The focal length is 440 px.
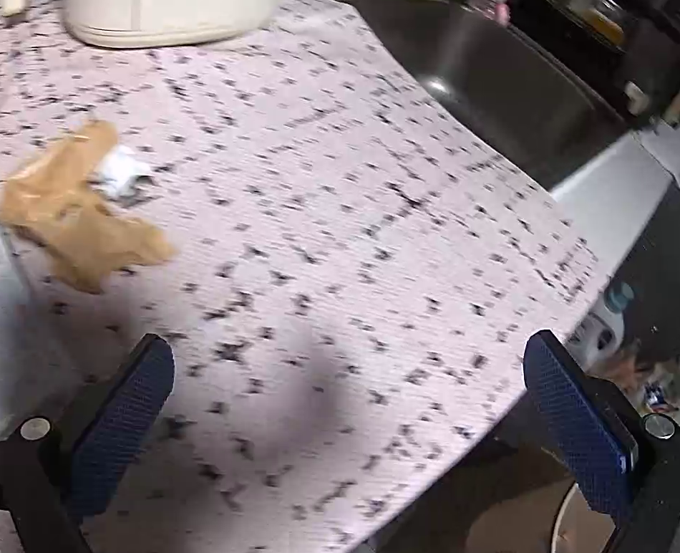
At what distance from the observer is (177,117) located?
276 millimetres

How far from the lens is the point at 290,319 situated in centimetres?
22.4

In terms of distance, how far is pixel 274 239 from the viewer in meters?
0.246

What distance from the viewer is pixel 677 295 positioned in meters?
0.749

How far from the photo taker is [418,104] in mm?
359

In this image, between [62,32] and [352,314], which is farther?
[62,32]

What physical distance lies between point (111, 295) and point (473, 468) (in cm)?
94.8

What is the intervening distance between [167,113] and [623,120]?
1.888 feet

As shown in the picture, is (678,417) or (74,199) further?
(678,417)

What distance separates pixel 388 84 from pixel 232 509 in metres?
0.344

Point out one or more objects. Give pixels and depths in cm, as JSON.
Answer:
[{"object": "crumpled brown paper wrapper", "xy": [79, 203], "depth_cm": 18.1}, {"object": "steel sink", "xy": [497, 84], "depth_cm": 59.7}, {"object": "small white paper wad", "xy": [122, 174], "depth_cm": 21.3}, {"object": "patterned pink-and-black counter", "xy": [347, 156], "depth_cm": 29.9}]

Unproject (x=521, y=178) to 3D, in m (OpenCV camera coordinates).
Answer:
(0.151, -0.078, 0.337)

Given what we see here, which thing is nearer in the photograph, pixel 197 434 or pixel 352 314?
pixel 197 434

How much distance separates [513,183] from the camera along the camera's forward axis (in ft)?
1.075

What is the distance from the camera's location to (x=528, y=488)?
2.048 feet

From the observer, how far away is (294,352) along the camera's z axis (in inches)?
8.50

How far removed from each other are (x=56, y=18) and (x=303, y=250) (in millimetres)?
332

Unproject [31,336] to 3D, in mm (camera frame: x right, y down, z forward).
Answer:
(-132, 31, 155)
